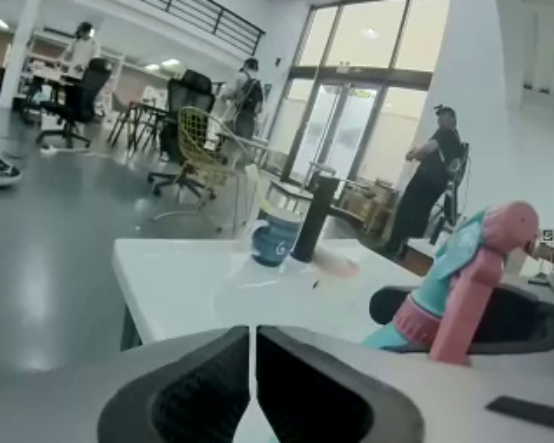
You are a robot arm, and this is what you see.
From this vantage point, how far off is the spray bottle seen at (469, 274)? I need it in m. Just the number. 0.10
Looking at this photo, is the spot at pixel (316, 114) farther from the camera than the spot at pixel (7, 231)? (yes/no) Yes.
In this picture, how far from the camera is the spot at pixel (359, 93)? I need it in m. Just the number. 4.43
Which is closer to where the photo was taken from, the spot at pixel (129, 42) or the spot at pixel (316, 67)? spot at pixel (129, 42)
